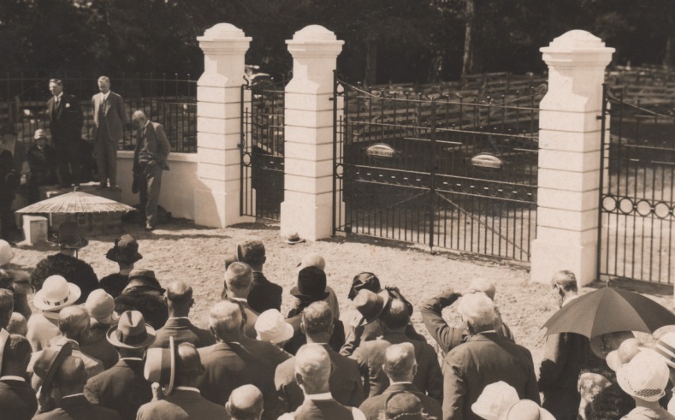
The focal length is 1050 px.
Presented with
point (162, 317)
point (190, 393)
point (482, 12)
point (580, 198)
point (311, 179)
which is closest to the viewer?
point (190, 393)

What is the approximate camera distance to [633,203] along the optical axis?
40.3 ft

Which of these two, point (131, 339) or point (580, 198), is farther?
point (580, 198)

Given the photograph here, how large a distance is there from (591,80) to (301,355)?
8.09 meters

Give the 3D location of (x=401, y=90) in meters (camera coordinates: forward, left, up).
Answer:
(31.16, -1.91, 3.57)

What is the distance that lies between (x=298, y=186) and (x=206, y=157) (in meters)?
1.98

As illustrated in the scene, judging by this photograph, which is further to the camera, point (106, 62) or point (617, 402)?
point (106, 62)

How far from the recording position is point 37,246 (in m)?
15.5

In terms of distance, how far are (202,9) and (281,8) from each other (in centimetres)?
223

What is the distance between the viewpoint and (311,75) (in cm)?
1538

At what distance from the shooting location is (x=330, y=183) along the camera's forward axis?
621 inches

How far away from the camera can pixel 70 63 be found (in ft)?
88.3

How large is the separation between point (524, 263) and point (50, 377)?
937 centimetres

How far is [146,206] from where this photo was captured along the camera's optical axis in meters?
16.6

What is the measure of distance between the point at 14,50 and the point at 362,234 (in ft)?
45.3

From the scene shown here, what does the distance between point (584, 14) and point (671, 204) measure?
22717mm

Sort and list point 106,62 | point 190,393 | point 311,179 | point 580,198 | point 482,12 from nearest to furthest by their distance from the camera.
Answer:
point 190,393 < point 580,198 < point 311,179 < point 106,62 < point 482,12

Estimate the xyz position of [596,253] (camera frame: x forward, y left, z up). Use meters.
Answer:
(13.00, -3.22, -0.54)

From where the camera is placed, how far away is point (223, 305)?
6.24 meters

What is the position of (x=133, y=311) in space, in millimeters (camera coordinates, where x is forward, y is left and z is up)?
(6216, 1208, -601)

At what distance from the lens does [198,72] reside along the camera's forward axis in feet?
95.6

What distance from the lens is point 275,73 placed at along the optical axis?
2949cm

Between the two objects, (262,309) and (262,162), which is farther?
(262,162)
